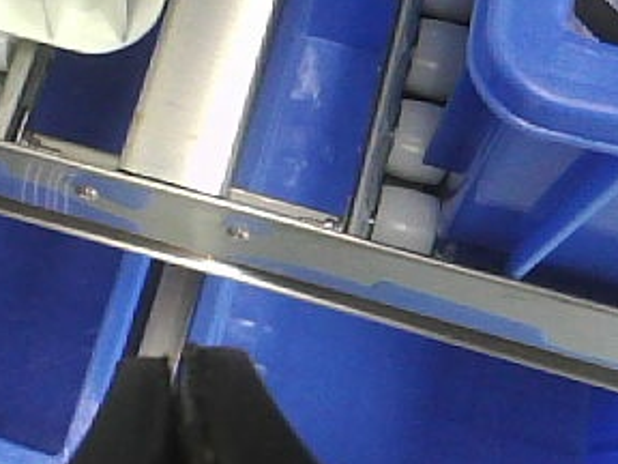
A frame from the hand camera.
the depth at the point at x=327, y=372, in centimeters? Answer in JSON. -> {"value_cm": 89}
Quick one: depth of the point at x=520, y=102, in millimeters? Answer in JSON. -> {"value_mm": 233}
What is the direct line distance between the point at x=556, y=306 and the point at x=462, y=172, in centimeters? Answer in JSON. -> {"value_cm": 5}
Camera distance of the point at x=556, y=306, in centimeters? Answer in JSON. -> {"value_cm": 37}
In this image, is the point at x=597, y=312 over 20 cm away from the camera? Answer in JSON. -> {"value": true}
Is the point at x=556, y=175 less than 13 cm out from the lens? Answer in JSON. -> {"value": false}
